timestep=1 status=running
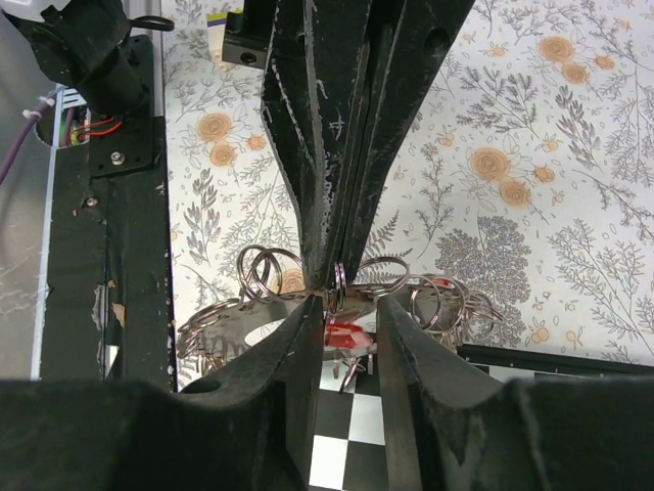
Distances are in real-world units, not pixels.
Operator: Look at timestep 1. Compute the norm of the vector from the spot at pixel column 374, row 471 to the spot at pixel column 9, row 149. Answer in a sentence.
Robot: The direct distance between the spot at pixel column 374, row 471 and the spot at pixel column 9, row 149 works out to 52.3 cm.
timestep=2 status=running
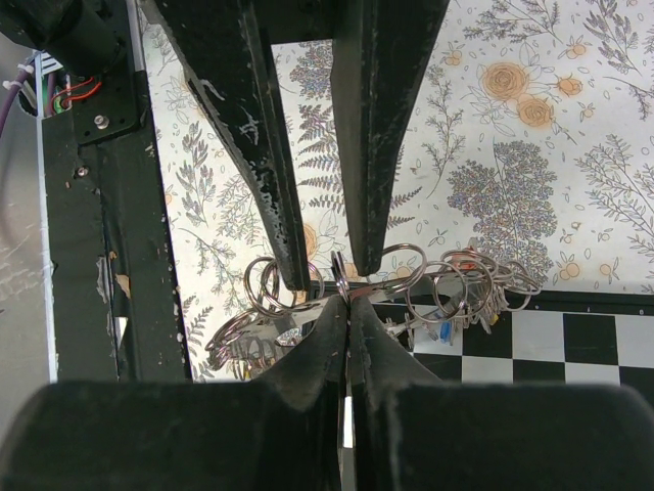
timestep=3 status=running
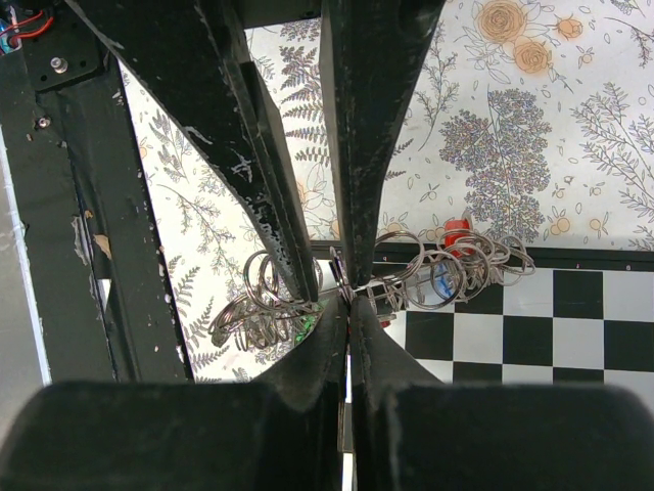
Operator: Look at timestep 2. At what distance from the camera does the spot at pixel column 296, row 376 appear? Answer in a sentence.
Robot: The distance from the camera to the spot at pixel column 296, row 376 is 8.1 cm.
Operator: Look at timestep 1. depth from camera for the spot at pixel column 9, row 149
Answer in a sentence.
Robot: From the lens, the spot at pixel column 9, row 149 is about 52.1 cm away.
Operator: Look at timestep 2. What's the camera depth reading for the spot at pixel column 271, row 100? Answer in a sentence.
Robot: The spot at pixel column 271, row 100 lies at roughly 9.6 cm from the camera.
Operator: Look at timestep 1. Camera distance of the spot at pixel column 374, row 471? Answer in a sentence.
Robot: Seen from the camera, the spot at pixel column 374, row 471 lies at a depth of 33.1 cm.
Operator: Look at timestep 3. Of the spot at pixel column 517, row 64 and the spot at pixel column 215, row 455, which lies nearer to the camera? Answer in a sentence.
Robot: Weighing the spot at pixel column 517, row 64 against the spot at pixel column 215, row 455 for camera distance, the nearer is the spot at pixel column 215, row 455.
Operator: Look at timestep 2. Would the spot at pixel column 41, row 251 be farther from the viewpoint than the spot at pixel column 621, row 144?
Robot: yes
